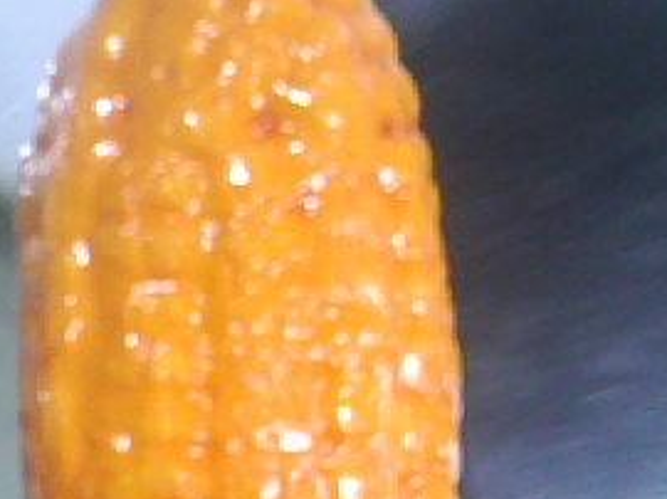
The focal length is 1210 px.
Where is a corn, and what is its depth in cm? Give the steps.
Pixel: (243, 361)
Edge pixels: (27, 474), (459, 463)
Size in the image = sqrt((459 - 27)^2 + (474 - 463)^2) = 432 px
Actual size: about 3.3 cm
Depth = focal length * actual size / size in the image = 1210 * 3.3 / 432 = 9.2 cm
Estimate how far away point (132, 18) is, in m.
0.089
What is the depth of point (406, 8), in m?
0.167
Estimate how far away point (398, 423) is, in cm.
9.0
